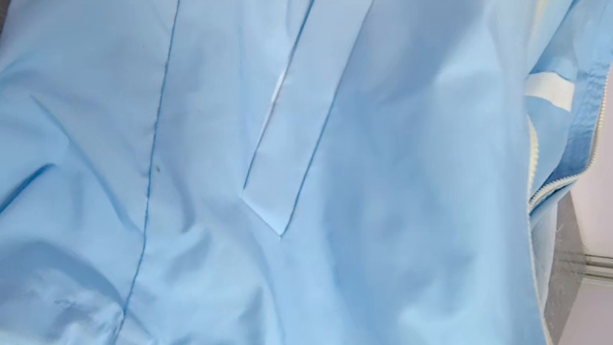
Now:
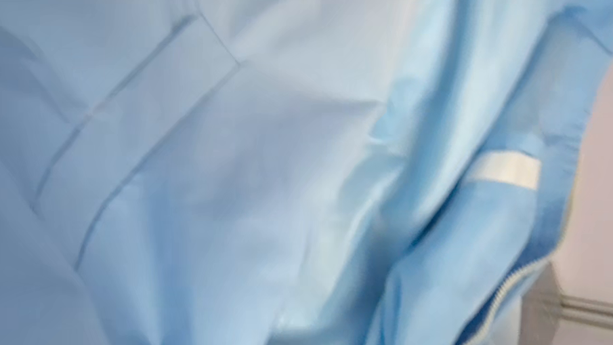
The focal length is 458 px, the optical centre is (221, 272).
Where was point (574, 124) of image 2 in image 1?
[600, 63]
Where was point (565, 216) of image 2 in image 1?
[592, 147]
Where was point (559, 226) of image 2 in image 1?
[587, 155]
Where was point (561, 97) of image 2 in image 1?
[593, 35]
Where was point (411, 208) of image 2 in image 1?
hidden
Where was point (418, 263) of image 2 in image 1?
hidden
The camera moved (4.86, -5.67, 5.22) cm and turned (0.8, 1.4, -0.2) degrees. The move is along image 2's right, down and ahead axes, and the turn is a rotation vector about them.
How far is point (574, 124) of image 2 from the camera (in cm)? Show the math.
Match in image 1: (600, 63)
Lens distortion: small, but non-square pixels can throw off triangulation
Estimated depth ≈ 35.7 cm
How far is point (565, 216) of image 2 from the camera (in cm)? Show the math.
Match in image 1: (592, 147)
Lens distortion: small, but non-square pixels can throw off triangulation
Estimated depth ≈ 35.8 cm
